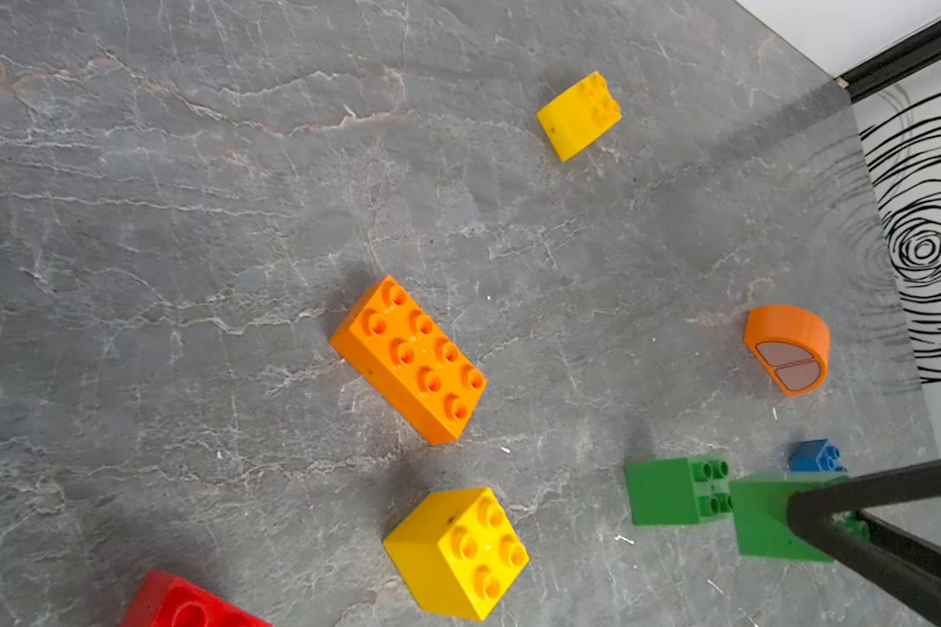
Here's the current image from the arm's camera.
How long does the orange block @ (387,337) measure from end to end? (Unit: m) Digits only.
0.06

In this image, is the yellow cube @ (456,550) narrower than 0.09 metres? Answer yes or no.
yes

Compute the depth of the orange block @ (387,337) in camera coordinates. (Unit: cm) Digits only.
23

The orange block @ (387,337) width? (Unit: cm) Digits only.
3

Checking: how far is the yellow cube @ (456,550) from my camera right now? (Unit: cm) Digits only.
20

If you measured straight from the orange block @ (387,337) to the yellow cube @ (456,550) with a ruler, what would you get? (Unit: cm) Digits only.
8

